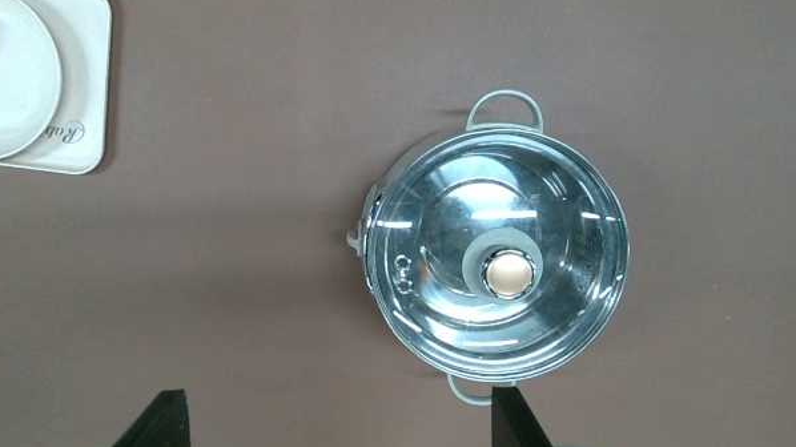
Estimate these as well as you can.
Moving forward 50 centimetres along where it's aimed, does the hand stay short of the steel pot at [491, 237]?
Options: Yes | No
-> No
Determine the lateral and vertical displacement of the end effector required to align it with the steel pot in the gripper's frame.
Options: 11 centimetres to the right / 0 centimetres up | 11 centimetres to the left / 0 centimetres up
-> 11 centimetres to the right / 0 centimetres up
